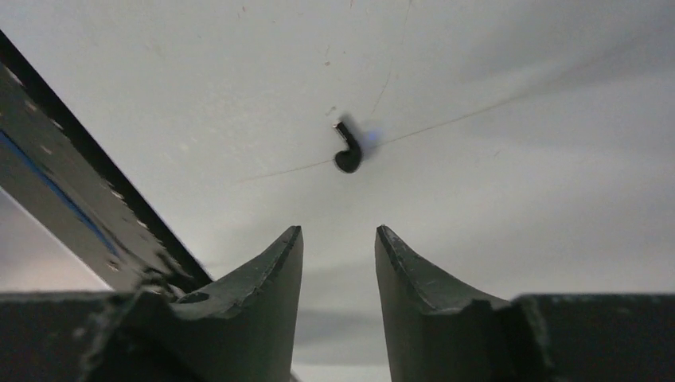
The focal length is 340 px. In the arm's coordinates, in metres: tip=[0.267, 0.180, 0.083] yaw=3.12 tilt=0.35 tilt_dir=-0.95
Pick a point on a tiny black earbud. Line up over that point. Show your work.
Tiny black earbud: at (350, 157)
Going straight down, the gripper lands at: (364, 154)
Gap right in the image ~ -0.008 m
Gap up in the image ~ 0.000 m
Image right, in the arm's axes = (cos(yaw), sin(yaw)) = (cos(3.12), sin(3.12)) = (-1.000, 0.022)
Image up, in the arm's axes = (-sin(yaw), cos(yaw)) = (-0.022, -1.000)
Move = gap right * image right + gap up * image up = -0.008 * (-1.000, 0.022) + 0.000 * (-0.022, -1.000) = (0.008, 0.000) m
Target = tip + move = (0.267, 0.180) + (0.008, 0.000) = (0.275, 0.180) m
Length of the move = sqrt(0.008**2 + 0.000**2) = 0.008 m
Lined up already (within 0.02 m)? 0.008 < 0.02, so yes
